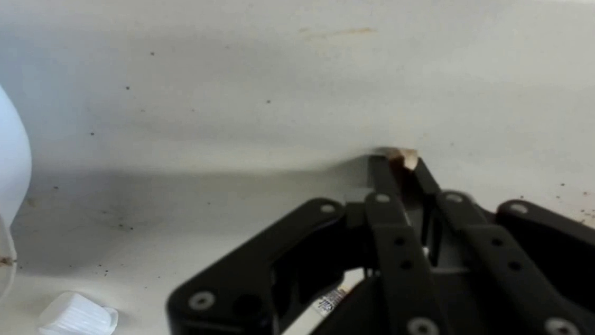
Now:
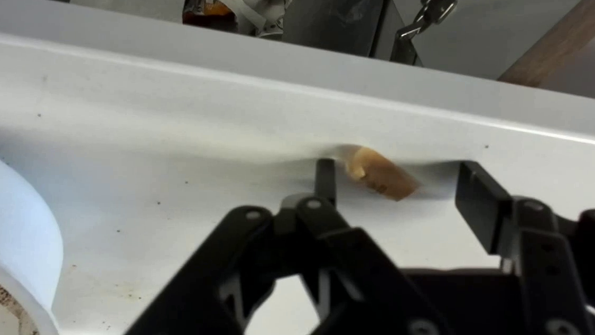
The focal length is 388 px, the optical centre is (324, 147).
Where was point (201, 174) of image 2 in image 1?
[166, 39]
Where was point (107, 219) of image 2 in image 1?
[77, 117]
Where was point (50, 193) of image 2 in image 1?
[13, 86]
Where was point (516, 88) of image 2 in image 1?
out of view
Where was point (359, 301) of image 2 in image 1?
on the gripper
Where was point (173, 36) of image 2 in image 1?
out of view
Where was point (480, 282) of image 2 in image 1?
on the gripper
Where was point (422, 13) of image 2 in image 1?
out of view
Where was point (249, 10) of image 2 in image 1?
out of view
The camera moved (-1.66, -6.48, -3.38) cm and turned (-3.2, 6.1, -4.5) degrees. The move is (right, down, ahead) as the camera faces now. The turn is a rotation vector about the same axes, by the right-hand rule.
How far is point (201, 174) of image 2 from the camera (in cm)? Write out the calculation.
Same point in image 1: (166, 39)
Lens distortion: small
Without the rotation = (166, 39) rotated by (3.2, -6.1, 4.5) degrees = (123, -6)
Shift in y = -6 − 174 = -180 px
Pixels from centre = -6 − 147 = -153 px
Depth = (focal length × move down − pixels from centre × move ahead) / shift = (388 × (-6.48) − (-153) × (-3.38)) / (-180) = (-2514.24 − 517.14) / (-180) = -3031.38 / (-180) = 16.8 cm
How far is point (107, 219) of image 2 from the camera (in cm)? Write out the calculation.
Same point in image 1: (77, 117)
Lens distortion: small
Without the rotation = (77, 117) rotated by (3.2, -6.1, 4.5) degrees = (17, 69)
Shift in y = 69 − 219 = -150 px
Pixels from centre = 69 − 147 = -78 px
Depth = (focal length × move down − pixels from centre × move ahead) / shift = (388 × (-6.48) − (-78) × (-3.38)) / (-150) = (-2514.24 − 263.64) / (-150) = -2777.88 / (-150) = 18.5 cm
